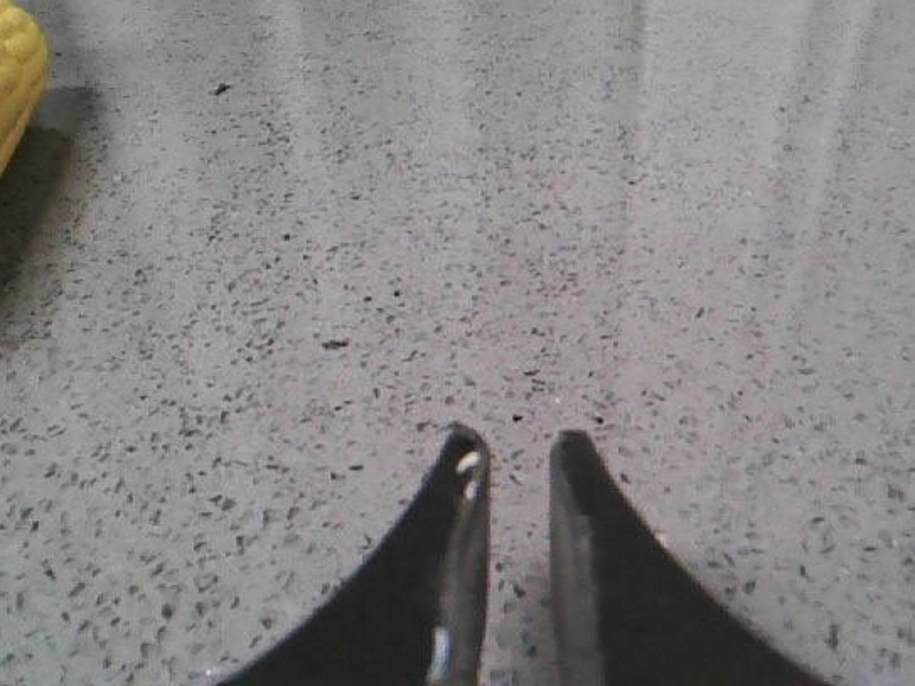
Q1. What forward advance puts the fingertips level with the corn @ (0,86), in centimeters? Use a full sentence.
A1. The axial distance from the jaws to the corn @ (0,86) is 14.5cm.

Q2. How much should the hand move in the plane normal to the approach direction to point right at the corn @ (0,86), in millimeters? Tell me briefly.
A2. Move the gripper 148mm left and 35mm up.

